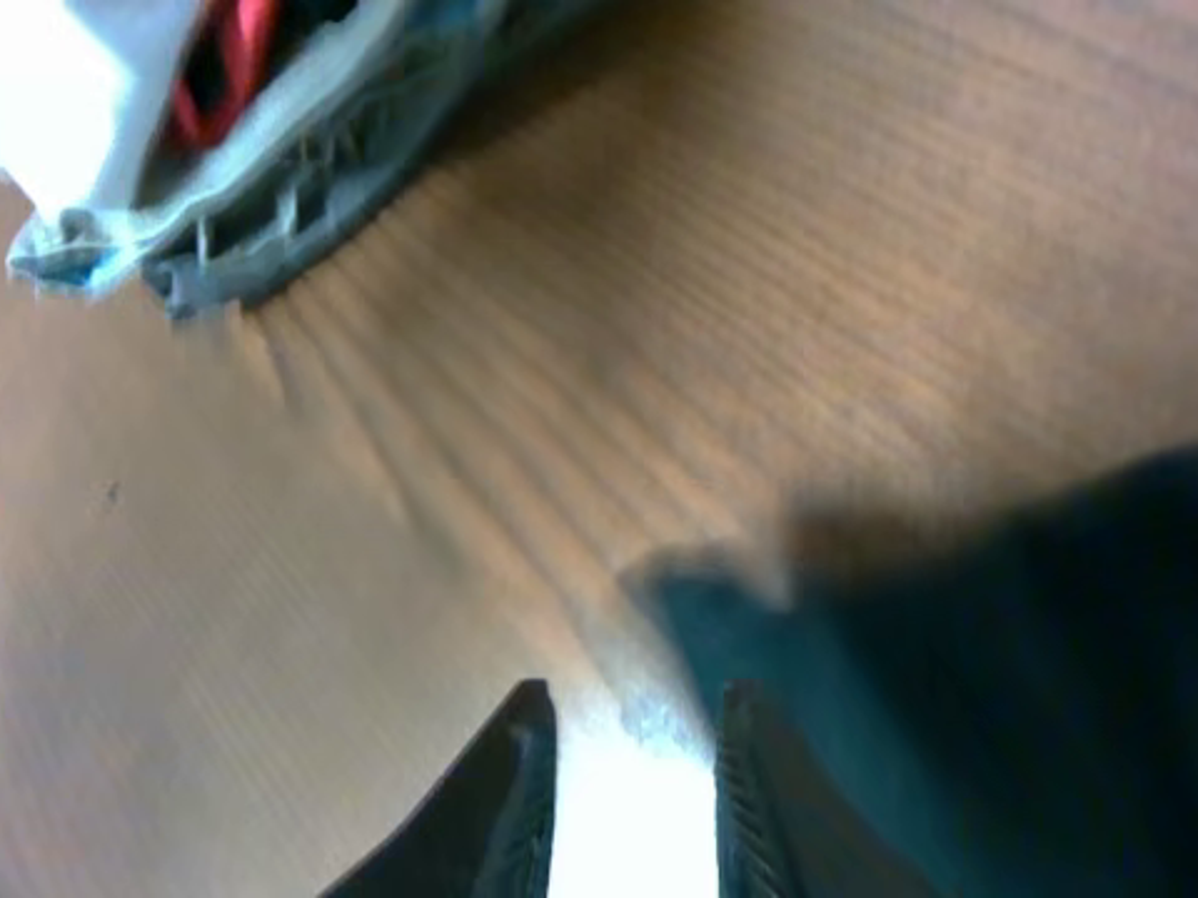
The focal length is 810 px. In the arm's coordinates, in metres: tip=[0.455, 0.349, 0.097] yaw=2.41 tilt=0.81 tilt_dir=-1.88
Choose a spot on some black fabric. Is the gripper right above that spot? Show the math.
Black fabric: pixel (1091, 674)
Where the gripper would land: (814, 717)
Offset right in the image ≈ 0.057 m
Offset up in the image ≈ 0.010 m
Image right, in the arm's axes = (cos(yaw), sin(yaw)) = (cos(2.41), sin(2.41)) = (-0.744, 0.668)
Image up, in the arm's axes = (-sin(yaw), cos(yaw)) = (-0.668, -0.744)
Move = offset right · image right + offset up · image up = 0.057 · (-0.744, 0.668) + 0.010 · (-0.668, -0.744) = (-0.049, 0.031) m
New position = tip + move = (0.455, 0.349) + (-0.049, 0.031) = (0.406, 0.380) m
Length of the move = √((-0.049)² + 0.031²) = 0.058 m
Lined up (within 0.02 m)? 0.058 ≥ 0.02, so no
